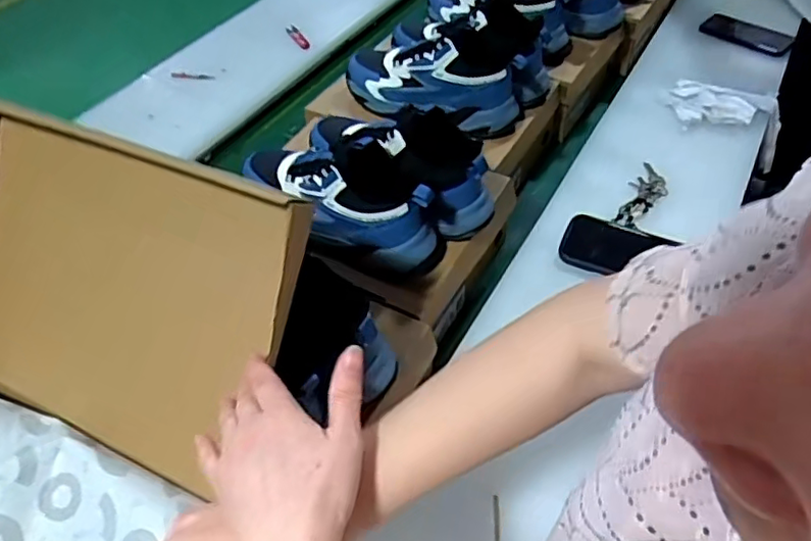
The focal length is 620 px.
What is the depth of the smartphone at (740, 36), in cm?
122.6
